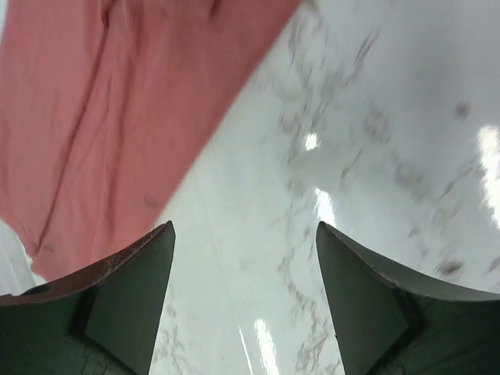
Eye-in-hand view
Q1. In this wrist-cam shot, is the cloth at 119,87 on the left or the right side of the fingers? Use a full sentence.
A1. Relative to the end effector, the cloth at 119,87 falls on the left.

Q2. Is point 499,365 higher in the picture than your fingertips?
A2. No.

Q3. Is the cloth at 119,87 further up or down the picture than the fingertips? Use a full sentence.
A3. The cloth at 119,87 is further up in the picture.

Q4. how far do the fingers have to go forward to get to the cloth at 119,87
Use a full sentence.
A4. Depth-wise, along the approach, the cloth at 119,87 lies in front of the fingers by 0.141 metres.

